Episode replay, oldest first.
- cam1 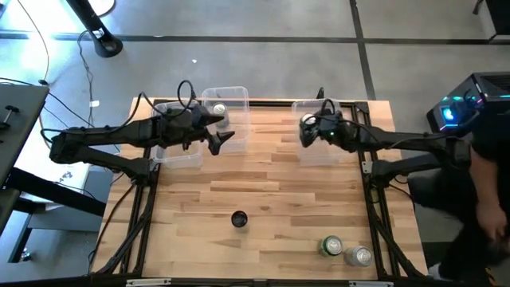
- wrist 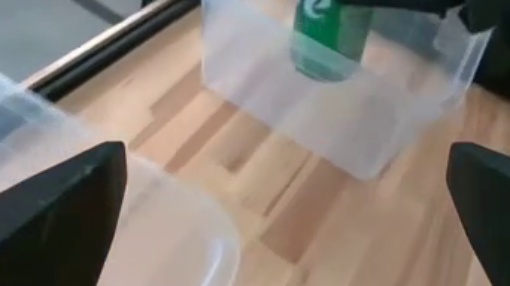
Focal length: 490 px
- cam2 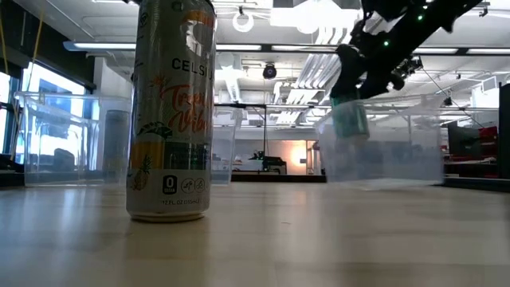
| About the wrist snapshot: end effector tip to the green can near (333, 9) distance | 29.0 cm |
